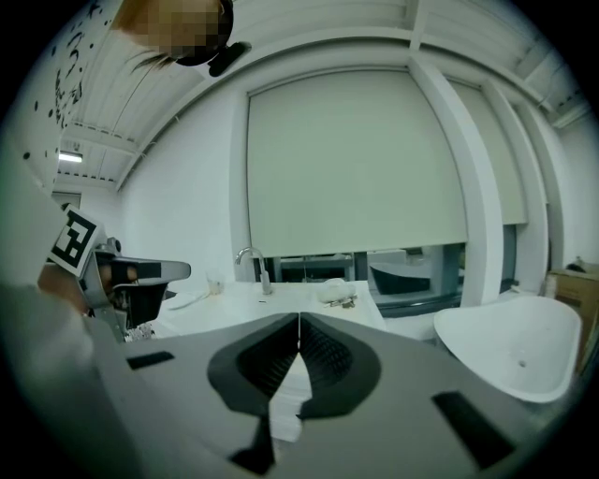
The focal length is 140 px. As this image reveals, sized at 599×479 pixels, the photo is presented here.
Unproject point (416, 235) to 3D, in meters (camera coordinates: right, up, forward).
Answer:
(0.698, 0.037, 0.712)

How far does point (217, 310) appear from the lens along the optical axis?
580mm

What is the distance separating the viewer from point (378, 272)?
137.6cm

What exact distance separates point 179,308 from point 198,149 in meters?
1.197

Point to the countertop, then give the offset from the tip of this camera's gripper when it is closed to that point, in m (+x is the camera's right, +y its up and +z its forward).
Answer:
(281, 304), offset (-0.085, -0.238, 0.508)

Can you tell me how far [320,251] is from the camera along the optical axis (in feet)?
2.841

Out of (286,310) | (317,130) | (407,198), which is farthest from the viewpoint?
(317,130)

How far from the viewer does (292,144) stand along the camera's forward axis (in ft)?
2.899

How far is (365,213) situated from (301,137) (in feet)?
2.266

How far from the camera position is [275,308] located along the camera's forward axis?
0.593 meters

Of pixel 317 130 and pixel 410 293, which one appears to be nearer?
pixel 317 130

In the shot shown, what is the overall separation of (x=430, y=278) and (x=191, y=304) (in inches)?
75.88

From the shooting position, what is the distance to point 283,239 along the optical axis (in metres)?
0.926

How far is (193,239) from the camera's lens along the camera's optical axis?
921 mm

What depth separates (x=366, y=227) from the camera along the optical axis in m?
0.791

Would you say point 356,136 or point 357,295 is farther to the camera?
point 356,136

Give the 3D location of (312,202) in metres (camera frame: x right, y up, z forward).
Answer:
(0.068, 0.244, 0.867)

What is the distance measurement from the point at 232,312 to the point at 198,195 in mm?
875
